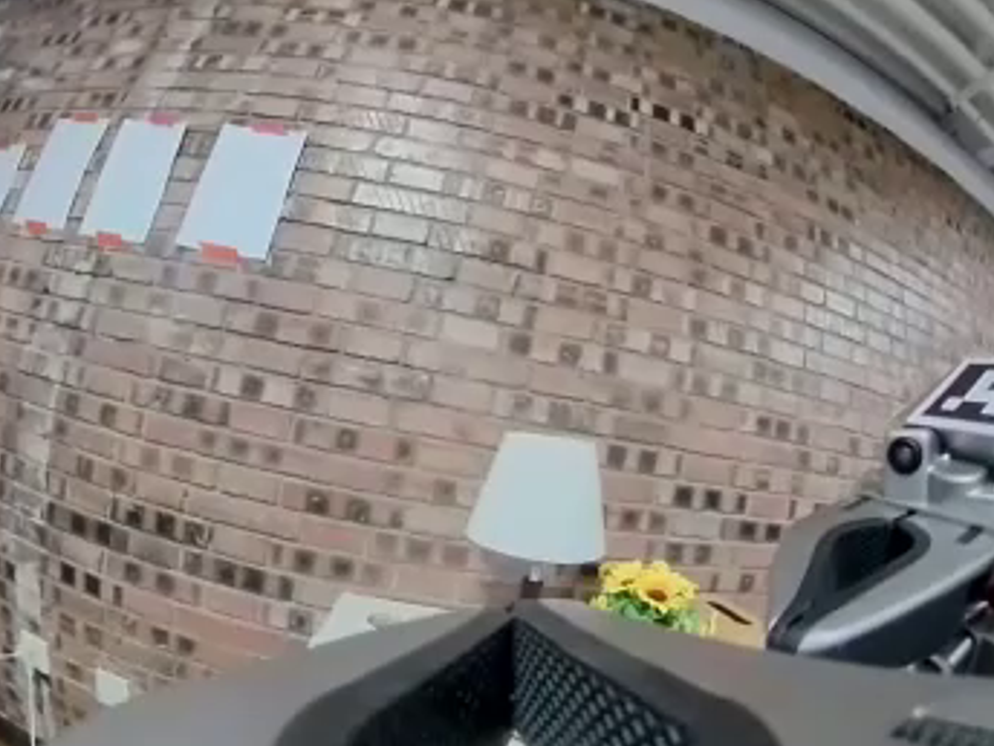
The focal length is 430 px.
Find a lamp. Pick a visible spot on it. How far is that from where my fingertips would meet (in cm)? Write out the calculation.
Where the fingertips would meet: at (524, 589), depth: about 11.0 cm
Lamp: at (544, 504), depth: about 58.4 cm
Ahead = object depth - fingertip depth = 58.4 - 11.0 = 47.4 cm
Right of the fingertips: about 6.0 cm
Down from the fingertips: about 10.5 cm
Distance = sqrt(ahead^2 + right^2 + down^2) = sqrt(47.4^2 + 6.0^2 + 10.5^2) = 48.9 cm
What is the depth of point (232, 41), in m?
0.82
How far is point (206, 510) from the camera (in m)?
0.74
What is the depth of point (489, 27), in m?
0.90
